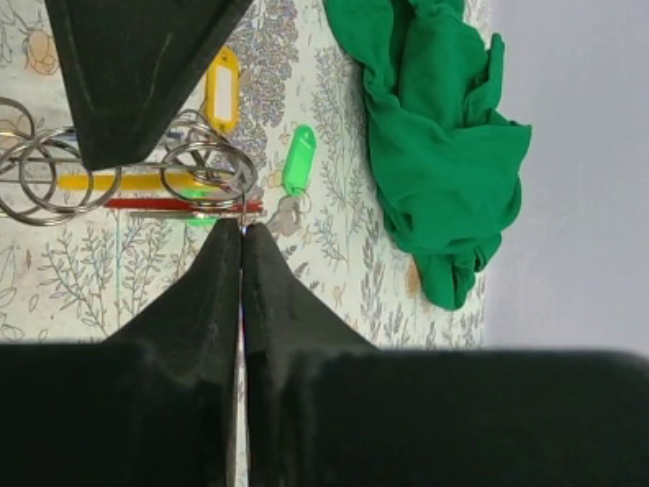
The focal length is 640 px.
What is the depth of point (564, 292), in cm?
65.6
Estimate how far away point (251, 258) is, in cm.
11.6
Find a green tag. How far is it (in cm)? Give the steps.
Location: (302, 146)
Edges: (291, 194), (308, 127)
Size in pixels = sqrt((308 - 291)^2 + (194 - 127)^2) = 69 px
Actual size: about 4.6 cm
Depth = focal length * actual size / size in pixels = 640 * 4.6 / 69 = 42.7 cm
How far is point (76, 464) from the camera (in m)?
0.030
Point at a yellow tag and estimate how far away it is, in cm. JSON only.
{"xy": [223, 74], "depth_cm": 35.1}
